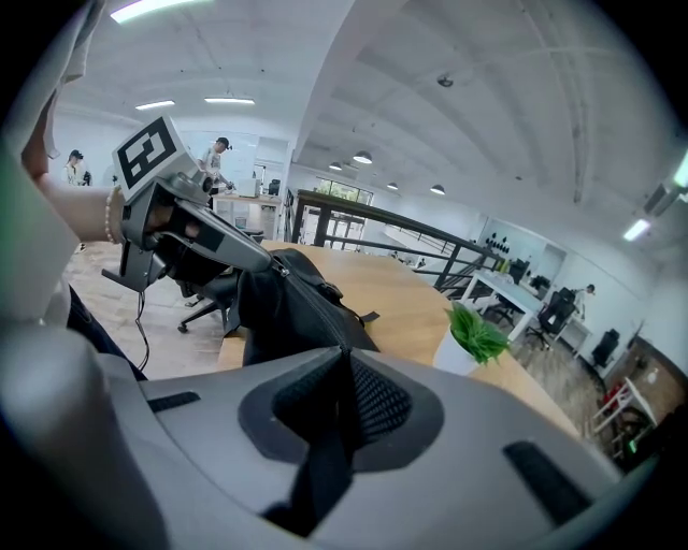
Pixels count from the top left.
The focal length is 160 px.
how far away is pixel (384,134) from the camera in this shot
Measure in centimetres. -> About 376.9 centimetres from the camera.
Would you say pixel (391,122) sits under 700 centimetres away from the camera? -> Yes.
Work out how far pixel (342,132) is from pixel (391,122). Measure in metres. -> roughly 1.571 metres
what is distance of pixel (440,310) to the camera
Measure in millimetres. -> Depth: 550 millimetres.
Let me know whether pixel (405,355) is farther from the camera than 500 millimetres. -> No.
